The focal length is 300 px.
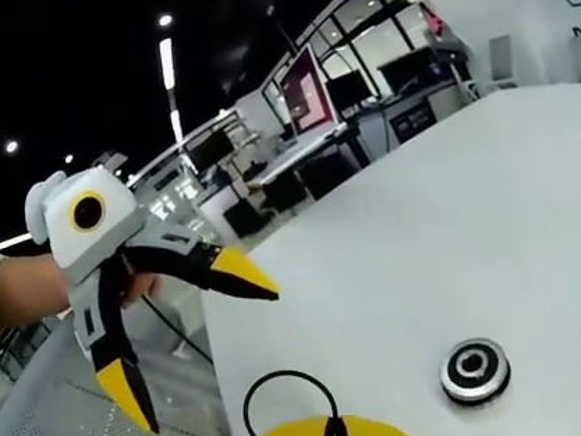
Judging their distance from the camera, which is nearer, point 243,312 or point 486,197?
point 486,197

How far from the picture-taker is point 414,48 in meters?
2.957

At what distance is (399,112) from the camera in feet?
6.518

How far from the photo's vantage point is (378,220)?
0.405m

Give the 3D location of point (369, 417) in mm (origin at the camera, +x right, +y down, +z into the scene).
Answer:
(49, 128, 154)

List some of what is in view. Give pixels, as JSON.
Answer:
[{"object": "thin black ring", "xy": [293, 374]}]

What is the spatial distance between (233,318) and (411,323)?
267 millimetres

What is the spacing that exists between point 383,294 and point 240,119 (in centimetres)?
519.6

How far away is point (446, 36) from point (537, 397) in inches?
101.08

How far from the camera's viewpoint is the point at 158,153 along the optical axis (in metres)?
4.990

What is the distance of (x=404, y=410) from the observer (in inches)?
5.68

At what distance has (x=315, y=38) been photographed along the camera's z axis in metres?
3.993

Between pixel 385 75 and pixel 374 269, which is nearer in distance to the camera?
pixel 374 269

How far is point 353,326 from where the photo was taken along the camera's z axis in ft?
0.799

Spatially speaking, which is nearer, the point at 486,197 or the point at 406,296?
the point at 406,296

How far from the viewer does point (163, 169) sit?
4.699 metres

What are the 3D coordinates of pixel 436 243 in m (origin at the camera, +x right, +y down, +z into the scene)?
(0.152, 0.023, 0.281)

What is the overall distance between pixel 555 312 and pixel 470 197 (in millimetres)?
216
